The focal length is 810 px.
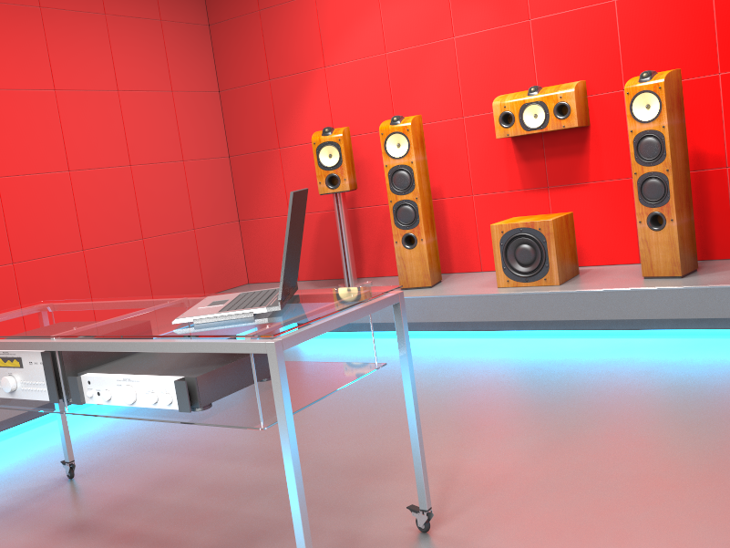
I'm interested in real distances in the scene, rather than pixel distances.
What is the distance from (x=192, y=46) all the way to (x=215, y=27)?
0.26 m

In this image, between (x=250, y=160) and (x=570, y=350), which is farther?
(x=250, y=160)

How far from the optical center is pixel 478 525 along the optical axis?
2229 millimetres

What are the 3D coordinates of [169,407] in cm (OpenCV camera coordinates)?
(-48, 32, 195)

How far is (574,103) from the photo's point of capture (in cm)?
454

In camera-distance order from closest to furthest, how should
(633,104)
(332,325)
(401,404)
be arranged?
(332,325) → (401,404) → (633,104)

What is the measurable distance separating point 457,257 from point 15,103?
2.89 m

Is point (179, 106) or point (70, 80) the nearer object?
point (70, 80)

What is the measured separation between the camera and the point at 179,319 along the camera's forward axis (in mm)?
1953

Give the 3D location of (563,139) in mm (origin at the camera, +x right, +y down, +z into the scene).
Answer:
(1183, -798, 4837)

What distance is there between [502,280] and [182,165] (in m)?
2.58

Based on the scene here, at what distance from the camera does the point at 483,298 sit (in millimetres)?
4428

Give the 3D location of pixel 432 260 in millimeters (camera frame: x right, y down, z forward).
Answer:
(411, -83, 4939)

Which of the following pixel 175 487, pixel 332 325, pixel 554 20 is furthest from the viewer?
pixel 554 20

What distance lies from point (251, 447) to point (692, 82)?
3.07m

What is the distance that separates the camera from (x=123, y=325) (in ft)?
6.84

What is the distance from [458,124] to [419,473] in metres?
3.38

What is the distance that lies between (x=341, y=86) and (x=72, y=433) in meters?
3.02

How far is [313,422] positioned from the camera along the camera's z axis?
3.36 metres

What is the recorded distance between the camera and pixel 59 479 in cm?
307

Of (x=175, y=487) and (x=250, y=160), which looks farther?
(x=250, y=160)

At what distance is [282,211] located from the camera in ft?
19.8

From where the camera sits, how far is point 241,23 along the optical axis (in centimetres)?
594
